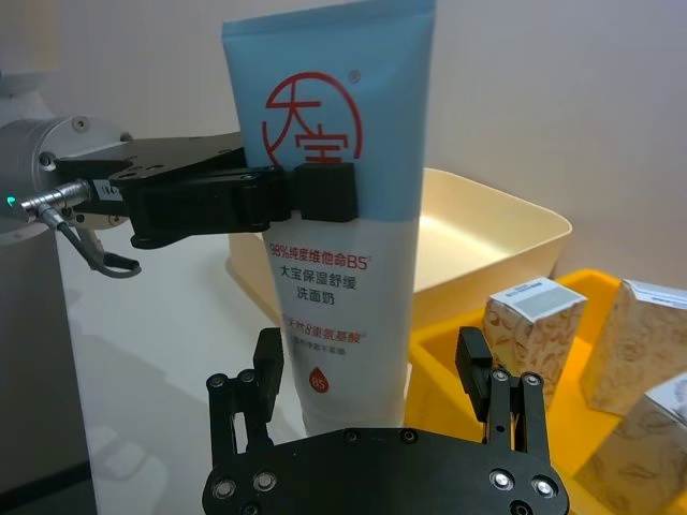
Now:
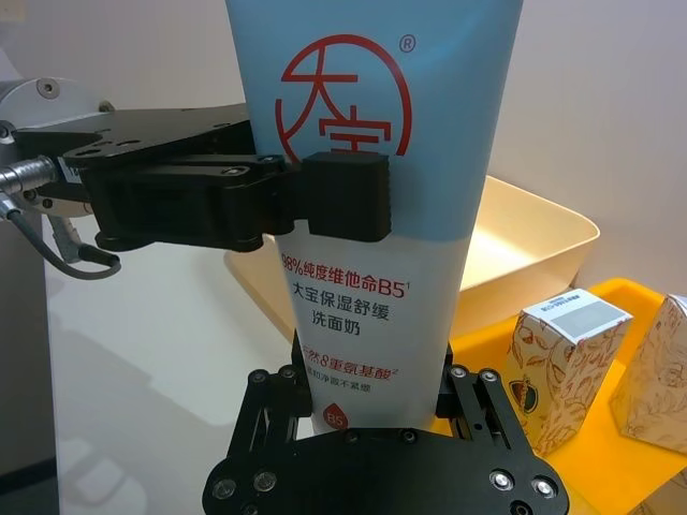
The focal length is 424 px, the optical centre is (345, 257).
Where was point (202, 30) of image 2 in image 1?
[197, 53]
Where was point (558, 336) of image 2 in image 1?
[519, 317]
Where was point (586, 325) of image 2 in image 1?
[544, 307]
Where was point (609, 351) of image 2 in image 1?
[568, 330]
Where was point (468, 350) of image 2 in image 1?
[445, 334]
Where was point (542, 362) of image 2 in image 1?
[508, 340]
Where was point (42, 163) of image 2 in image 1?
[80, 185]
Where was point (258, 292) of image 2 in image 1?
[258, 294]
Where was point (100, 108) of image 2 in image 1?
[121, 139]
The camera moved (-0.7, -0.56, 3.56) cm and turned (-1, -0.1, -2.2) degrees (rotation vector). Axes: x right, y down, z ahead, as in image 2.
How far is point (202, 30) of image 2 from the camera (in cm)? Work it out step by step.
In image 1: (197, 53)
Lens distortion: small
Corrected for the turn = (197, 53) rotated by (1, 0.1, 2.2) degrees = (205, 38)
Parallax in y = 38 - 30 = 8 px, too small to triangulate
Depth by eye ≈ 61.5 cm
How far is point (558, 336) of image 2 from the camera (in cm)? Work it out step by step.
In image 1: (519, 317)
Lens distortion: small
Corrected for the turn = (519, 317) rotated by (1, 0.1, 2.2) degrees = (517, 316)
Parallax in x = 517 - 558 = -41 px
Pixels from centre = 517 - 345 = 172 px
Depth = (focal length * move right - pixels from centre * move ahead) / parallax = (424 * (-0.7) - 172 * 3.56) / (-41) = (-296.8 - 612.32) / (-41) = -909.12 / (-41) = 22.2 cm
